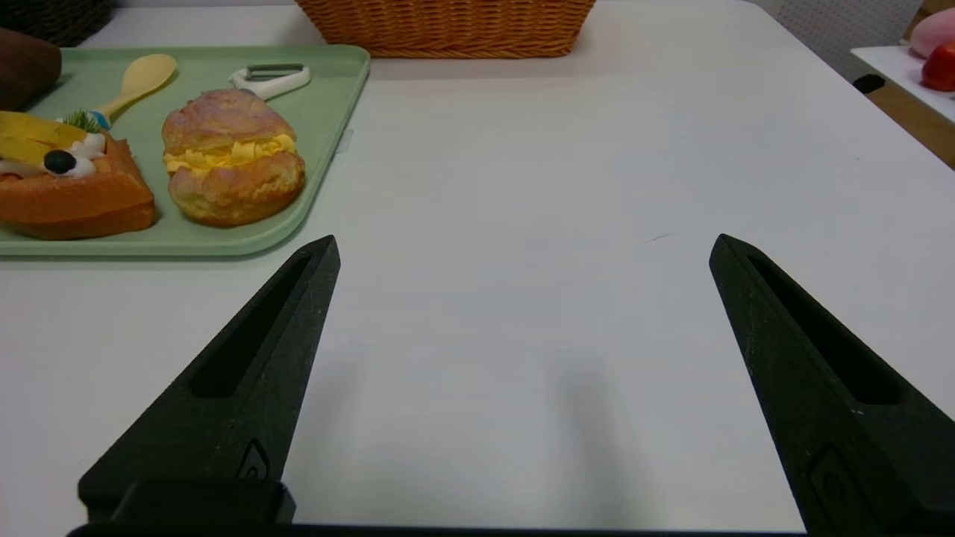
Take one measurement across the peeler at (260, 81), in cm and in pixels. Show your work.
True span ≈ 6.0 cm
Edge pixels: (232, 83), (309, 80)
Apparent span = √((309 − 232)² + (83 − 80)²) = 77 px
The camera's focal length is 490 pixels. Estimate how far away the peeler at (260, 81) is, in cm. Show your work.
Depth = focal length × true span / apparent span = 490 × 6.0 / 77 = 38.2 cm
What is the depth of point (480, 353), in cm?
21.0
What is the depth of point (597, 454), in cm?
17.7
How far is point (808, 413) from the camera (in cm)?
8.6
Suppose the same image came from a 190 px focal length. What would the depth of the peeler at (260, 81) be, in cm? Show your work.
Depth = focal length × true span / apparent span = 190 × 6.0 / 77 = 14.8 cm
